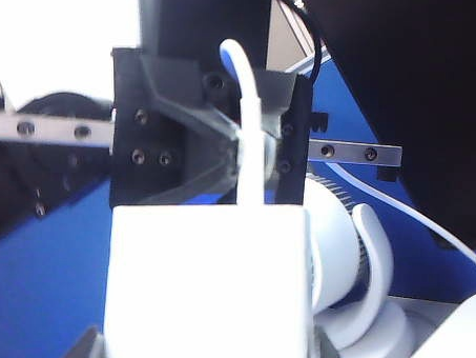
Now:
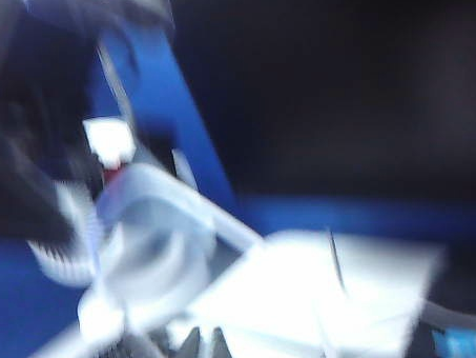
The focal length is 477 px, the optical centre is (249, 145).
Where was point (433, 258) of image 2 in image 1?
out of view
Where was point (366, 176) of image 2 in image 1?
out of view
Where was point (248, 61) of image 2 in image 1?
[436, 105]
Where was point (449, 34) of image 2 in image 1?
out of view
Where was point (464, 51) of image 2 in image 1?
out of view
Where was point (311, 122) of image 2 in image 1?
out of view
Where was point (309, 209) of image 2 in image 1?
out of view
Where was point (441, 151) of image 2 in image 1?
out of view
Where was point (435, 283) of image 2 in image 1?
out of view
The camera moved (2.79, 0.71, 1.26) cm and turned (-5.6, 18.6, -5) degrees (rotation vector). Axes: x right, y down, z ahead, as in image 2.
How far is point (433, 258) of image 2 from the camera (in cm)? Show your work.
Same point in image 1: out of view, so can't triangulate
Estimated depth ≈ 54.8 cm
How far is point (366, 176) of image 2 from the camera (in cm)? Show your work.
Same point in image 1: out of view, so can't triangulate
Estimated depth ≈ 41.9 cm
